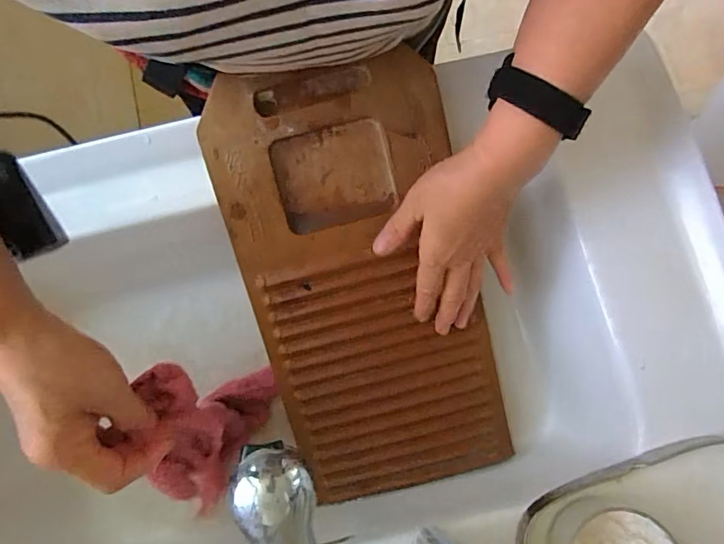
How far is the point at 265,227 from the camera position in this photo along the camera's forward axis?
42.0cm

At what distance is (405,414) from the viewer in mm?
473

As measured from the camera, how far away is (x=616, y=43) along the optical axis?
0.282 m

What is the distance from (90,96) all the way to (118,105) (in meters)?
0.145

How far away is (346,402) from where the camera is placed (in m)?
0.466

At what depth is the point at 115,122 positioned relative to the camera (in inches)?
45.93

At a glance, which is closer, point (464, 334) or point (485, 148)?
point (485, 148)

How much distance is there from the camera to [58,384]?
27.6cm

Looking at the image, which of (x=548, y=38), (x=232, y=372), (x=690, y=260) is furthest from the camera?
(x=232, y=372)

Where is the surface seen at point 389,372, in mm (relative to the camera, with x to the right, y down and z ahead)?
(27, 98, 460)

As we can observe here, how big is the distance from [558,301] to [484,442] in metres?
0.159

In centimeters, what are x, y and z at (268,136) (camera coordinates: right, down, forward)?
(-8.0, -11.6, 40.5)

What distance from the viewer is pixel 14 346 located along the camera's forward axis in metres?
0.268

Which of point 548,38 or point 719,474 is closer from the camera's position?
point 548,38

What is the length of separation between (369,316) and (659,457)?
0.867 ft

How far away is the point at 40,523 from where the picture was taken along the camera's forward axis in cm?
43.9

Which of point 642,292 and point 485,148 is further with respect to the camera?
point 642,292

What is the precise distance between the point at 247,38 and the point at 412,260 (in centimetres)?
23.0

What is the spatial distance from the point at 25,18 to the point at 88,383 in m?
0.889

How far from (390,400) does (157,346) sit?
26.4 cm

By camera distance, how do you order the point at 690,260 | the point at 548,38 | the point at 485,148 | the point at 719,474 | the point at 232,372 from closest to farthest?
1. the point at 548,38
2. the point at 485,148
3. the point at 719,474
4. the point at 690,260
5. the point at 232,372

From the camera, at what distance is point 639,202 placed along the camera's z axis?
436mm

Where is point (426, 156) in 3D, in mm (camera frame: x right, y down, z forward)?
(56, -101, 414)
